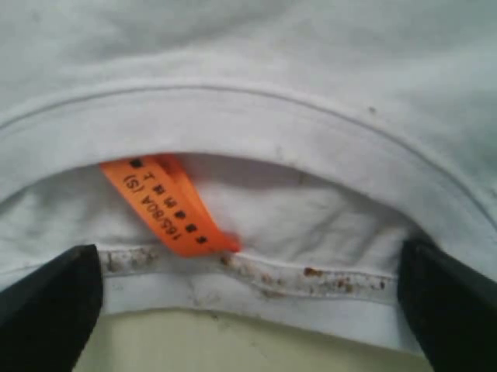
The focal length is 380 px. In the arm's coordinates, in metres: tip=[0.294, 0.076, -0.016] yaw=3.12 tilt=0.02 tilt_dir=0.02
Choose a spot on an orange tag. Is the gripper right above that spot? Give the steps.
Orange tag: at (167, 204)
Going straight down, the gripper lands at: (252, 270)
Offset right in the image: about -0.024 m
Offset up in the image: about 0.024 m
Image right, in the arm's axes = (cos(yaw), sin(yaw)) = (cos(3.12), sin(3.12)) = (-1.000, 0.022)
Image up, in the arm's axes = (-sin(yaw), cos(yaw)) = (-0.022, -1.000)
Move = offset right * image right + offset up * image up = -0.024 * (-1.000, 0.022) + 0.024 * (-0.022, -1.000) = (0.023, -0.025) m
Target = tip + move = (0.294, 0.076) + (0.023, -0.025) = (0.317, 0.051) m
Distance to move = sqrt(0.023^2 + (-0.025)^2) = 0.034 m
Lined up (within 0.02 m)? 0.034 >= 0.02, so no
